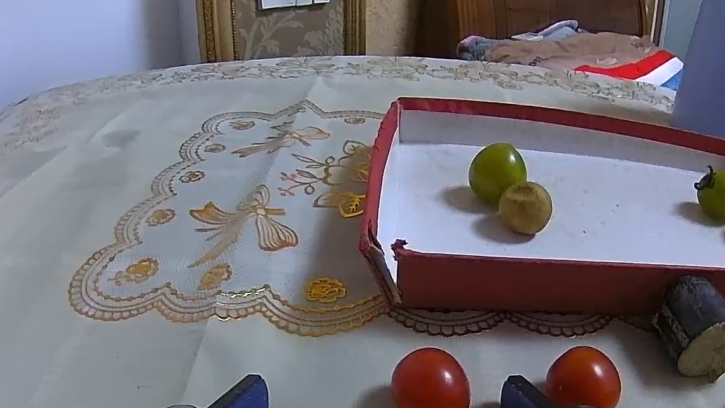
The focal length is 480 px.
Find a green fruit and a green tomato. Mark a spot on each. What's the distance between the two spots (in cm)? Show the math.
Green fruit: at (497, 167), depth: about 25.6 cm
Green tomato: at (720, 195), depth: about 25.8 cm
Difference across the image: about 16.1 cm
Depth difference = 25.8 - 25.6 = 0.2 cm
Total distance = sqrt(difference across the image^2 + depth difference^2) = sqrt(16.1^2 + 0.2^2) = 16.1 cm
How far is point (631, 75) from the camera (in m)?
1.193
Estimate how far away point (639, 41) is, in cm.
161.5
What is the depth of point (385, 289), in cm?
19.0
